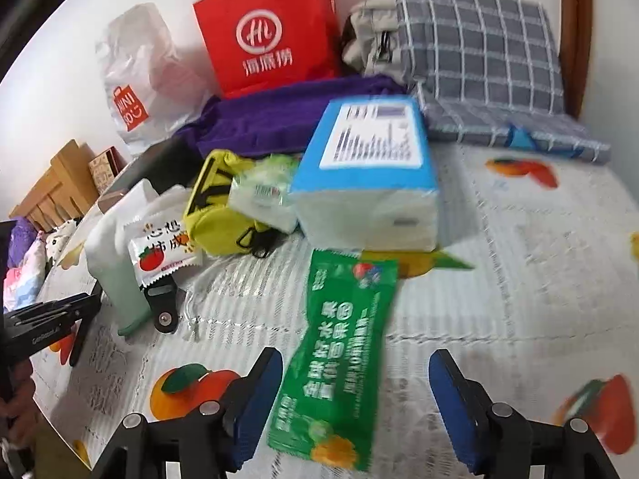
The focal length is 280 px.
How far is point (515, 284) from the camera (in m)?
0.17
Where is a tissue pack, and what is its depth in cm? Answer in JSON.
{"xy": [364, 185], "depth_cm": 15.2}
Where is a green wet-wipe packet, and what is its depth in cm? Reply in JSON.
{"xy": [323, 418], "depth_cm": 13.1}
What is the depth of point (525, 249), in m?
0.18
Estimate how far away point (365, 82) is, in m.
0.38
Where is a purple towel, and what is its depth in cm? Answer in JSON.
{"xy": [270, 121], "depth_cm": 37.3}
